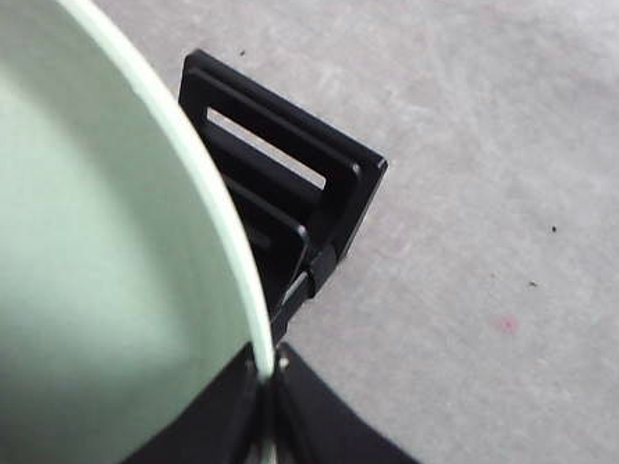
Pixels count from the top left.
I want to know how far the green plate at pixel column 7, row 207 is from the camera. No need to be exact. -> 14 centimeters
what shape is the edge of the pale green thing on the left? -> curved, like part of a circle
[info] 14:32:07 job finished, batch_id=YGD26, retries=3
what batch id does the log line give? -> the batch id in the log line is YGD26.
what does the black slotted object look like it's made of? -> it looks like it's made of black plastic.
the depth at the point at column 245, row 450? No need to be exact. -> 10 centimeters
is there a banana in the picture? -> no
